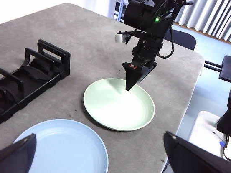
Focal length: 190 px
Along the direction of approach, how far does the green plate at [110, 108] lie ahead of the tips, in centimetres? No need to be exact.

37 cm forward.

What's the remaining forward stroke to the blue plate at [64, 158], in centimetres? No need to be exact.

22 cm more.

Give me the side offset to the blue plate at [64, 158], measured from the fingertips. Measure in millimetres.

Approximately 77 mm to the left.

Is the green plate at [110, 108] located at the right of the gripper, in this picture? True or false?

true

